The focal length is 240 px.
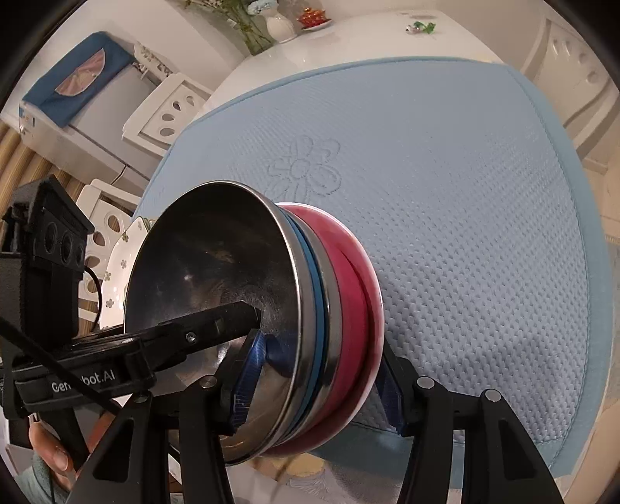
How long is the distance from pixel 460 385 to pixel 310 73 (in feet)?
1.527

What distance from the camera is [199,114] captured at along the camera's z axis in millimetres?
522

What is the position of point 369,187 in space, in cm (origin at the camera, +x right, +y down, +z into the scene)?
(4.8, -7.0, 18.7)

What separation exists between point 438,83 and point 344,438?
1.224 feet

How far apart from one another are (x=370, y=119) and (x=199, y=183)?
0.253 m

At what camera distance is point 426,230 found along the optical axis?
0.155m

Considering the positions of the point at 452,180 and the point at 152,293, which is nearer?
the point at 152,293

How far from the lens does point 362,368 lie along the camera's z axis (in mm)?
96

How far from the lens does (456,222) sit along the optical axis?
0.147m

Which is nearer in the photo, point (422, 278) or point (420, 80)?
point (422, 278)

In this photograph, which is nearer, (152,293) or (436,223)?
(152,293)

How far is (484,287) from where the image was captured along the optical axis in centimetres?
12.5

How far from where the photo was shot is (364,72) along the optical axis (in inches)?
10.04

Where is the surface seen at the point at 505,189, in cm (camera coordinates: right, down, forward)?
(15.2, -6.5, 13.3)

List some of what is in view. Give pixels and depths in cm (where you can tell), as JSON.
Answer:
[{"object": "white round table", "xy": [348, 42]}, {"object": "blue quilted mat", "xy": [465, 193], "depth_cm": 14.9}]

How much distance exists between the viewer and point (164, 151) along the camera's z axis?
547 millimetres

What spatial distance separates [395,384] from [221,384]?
6.3 cm

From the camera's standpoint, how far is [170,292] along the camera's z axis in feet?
0.455
